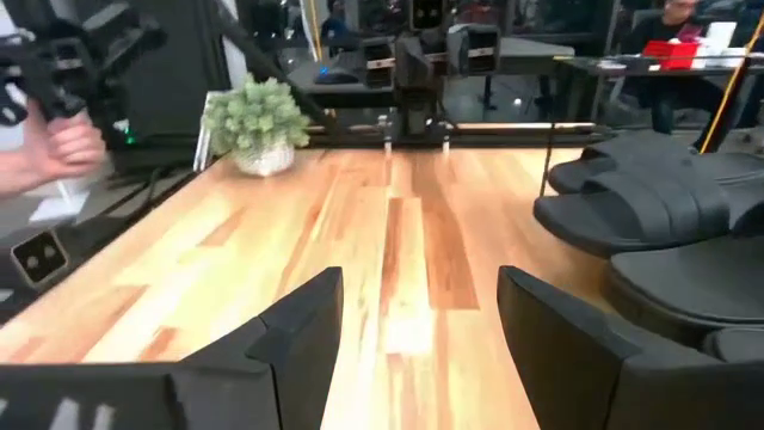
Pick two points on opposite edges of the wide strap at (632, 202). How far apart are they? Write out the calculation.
Actual size ≈ 7.0 cm
Edge pixels: (597, 176), (671, 232)
Apparent size = √((671 − 597)² + (232 − 176)²) = 93 px
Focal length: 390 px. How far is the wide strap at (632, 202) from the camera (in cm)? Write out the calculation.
Distance from the camera = focal length × actual size / apparent size = 390 × 7.0 / 93 = 29.4 cm
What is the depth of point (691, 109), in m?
2.68
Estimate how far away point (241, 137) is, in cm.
54.1
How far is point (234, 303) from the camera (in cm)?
34.4
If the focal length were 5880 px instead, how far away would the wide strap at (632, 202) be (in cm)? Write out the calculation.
Distance from the camera = focal length × actual size / apparent size = 5880 × 7.0 / 93 = 442.6 cm
